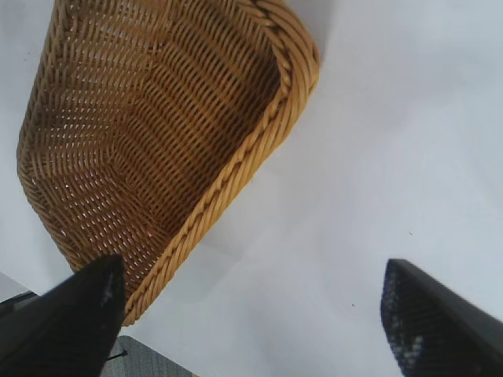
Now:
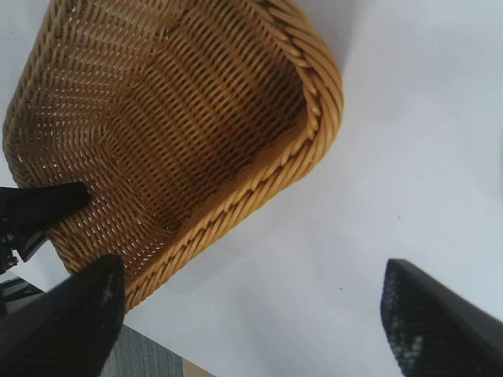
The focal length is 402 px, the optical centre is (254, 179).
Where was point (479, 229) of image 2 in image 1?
[487, 241]
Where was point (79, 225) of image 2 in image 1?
[91, 239]
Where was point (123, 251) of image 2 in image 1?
[135, 263]
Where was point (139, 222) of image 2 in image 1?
[150, 235]
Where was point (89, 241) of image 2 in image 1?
[100, 255]
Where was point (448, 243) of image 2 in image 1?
[457, 255]
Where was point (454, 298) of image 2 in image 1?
on the gripper
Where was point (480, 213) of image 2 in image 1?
[488, 225]
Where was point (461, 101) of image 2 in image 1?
[466, 114]
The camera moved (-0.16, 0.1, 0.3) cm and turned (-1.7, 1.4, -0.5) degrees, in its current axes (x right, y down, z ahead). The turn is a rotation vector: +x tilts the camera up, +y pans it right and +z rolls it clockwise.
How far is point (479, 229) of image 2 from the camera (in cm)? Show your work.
Same point in image 1: (487, 241)
Lens distortion: small
Corrected for the turn = (487, 241) rotated by (1.7, -1.4, 0.5) degrees = (473, 230)
Parallax in x = 473 - 479 = -6 px, too small to triangulate
Depth ≈ 23.1 cm
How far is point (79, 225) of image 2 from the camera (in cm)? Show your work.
Same point in image 1: (91, 239)
Lens distortion: small
Corrected for the turn = (91, 239) rotated by (1.7, -1.4, 0.5) degrees = (80, 226)
Parallax in x = 80 - 79 = 1 px, too small to triangulate
Depth ≈ 32.3 cm
